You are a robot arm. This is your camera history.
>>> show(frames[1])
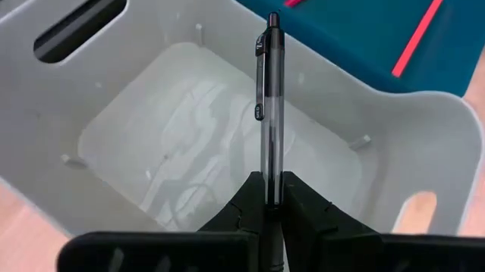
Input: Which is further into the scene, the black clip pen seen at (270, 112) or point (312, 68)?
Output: point (312, 68)
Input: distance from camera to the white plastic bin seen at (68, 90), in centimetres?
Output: 13.6
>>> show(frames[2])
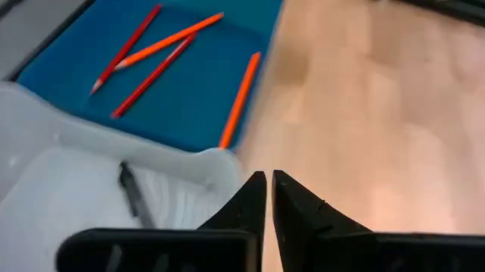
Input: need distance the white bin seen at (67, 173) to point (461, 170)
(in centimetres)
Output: 44.1
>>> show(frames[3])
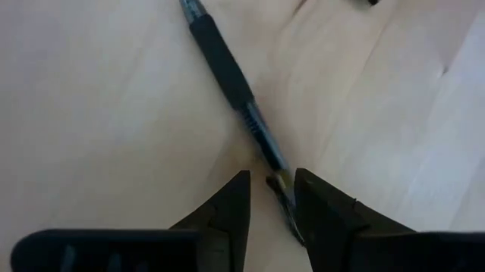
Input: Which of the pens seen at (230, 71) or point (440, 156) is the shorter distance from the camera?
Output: pens seen at (230, 71)
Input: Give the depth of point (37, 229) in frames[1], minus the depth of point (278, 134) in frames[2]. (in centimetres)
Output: -14.1
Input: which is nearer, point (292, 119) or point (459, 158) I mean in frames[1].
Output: point (459, 158)
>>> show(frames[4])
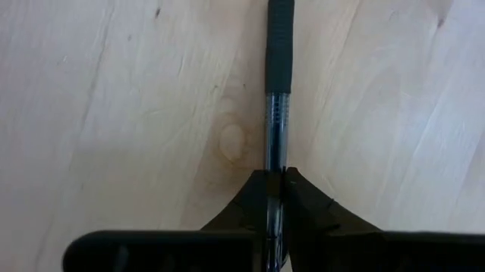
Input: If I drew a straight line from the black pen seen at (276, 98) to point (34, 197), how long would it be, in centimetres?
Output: 9.5
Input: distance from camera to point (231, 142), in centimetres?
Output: 9.8
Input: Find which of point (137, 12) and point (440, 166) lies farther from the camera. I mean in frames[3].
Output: point (440, 166)
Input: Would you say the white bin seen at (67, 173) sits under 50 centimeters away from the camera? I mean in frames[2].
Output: yes
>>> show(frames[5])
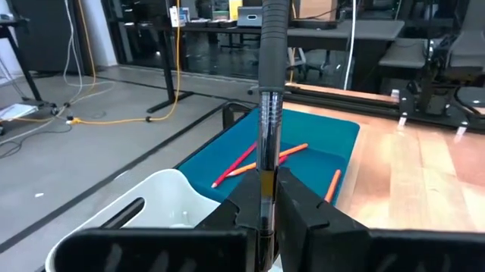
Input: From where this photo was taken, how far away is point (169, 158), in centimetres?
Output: 195.7
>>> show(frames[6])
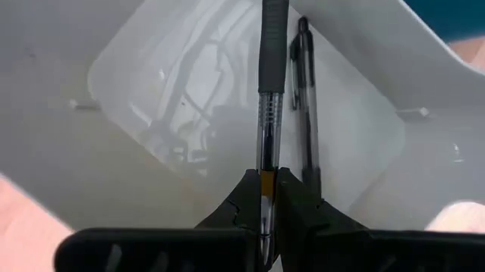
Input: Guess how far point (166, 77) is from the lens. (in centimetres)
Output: 14.5
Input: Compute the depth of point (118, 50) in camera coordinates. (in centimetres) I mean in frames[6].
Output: 14.2
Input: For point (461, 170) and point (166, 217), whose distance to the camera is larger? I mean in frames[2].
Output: point (461, 170)
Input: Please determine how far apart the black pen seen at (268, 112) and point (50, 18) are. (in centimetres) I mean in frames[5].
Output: 472.5
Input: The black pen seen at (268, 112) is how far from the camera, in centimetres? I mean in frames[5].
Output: 9.5
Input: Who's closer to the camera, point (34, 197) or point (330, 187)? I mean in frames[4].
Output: point (34, 197)
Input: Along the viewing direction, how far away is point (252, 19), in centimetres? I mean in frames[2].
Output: 35.3
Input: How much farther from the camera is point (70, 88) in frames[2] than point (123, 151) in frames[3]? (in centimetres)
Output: 15.1
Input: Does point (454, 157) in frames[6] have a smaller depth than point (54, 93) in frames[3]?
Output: no
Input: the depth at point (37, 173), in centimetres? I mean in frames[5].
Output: 180.6
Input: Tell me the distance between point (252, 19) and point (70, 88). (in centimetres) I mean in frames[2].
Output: 24.6
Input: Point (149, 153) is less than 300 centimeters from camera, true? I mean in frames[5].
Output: yes
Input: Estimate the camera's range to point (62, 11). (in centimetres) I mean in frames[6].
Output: 10.6
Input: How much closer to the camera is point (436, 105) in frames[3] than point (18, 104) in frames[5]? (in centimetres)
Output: 271.8
